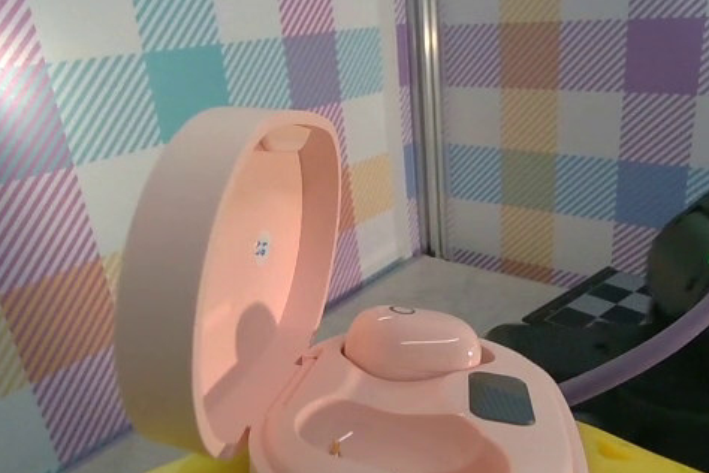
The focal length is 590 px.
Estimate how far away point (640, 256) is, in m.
0.800
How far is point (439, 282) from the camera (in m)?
0.834
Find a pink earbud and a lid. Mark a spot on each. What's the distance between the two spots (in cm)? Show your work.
Pink earbud: pixel (397, 343), depth ~ 8.5 cm
Lid: pixel (231, 246), depth ~ 8.1 cm
Difference across the image ~ 2.7 cm
Depth difference = 8.5 - 8.1 = 0.4 cm
Distance = sqrt(difference across the image**2 + depth difference**2) = sqrt(2.7**2 + 0.4**2) = 2.7 cm
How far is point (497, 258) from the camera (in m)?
0.942
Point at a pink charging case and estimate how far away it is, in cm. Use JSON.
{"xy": [353, 472], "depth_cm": 5.9}
